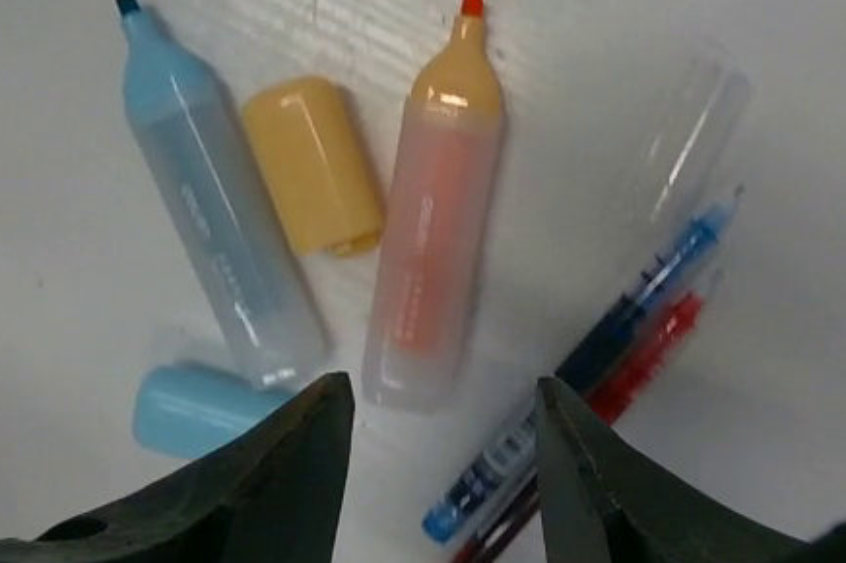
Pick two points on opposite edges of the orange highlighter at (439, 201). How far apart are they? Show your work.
Real size ≈ 2.4 cm
Opposite edges: (391, 192), (488, 210)
Size in the image = sqrt((488 - 391)^2 + (210 - 192)^2) = 99 px
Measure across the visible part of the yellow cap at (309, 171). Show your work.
Real size ≈ 2.5 cm
Opposite edges: (267, 188), (363, 151)
Size in the image = sqrt((363 - 267)^2 + (188 - 151)^2) = 103 px
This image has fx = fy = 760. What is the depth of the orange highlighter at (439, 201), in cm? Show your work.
Depth = focal length * real size / size in the image = 760 * 2.4 / 99 = 18.4 cm
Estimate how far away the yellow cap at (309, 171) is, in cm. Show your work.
Depth = focal length * real size / size in the image = 760 * 2.5 / 103 = 18.4 cm
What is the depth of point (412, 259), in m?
0.186
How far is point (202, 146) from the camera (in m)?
0.186
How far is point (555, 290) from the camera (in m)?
0.198
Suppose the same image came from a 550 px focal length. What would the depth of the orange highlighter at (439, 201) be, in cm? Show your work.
Depth = focal length * real size / size in the image = 550 * 2.4 / 99 = 13.3 cm
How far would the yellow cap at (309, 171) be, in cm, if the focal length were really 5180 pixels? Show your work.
Depth = focal length * real size / size in the image = 5180 * 2.5 / 103 = 125.7 cm
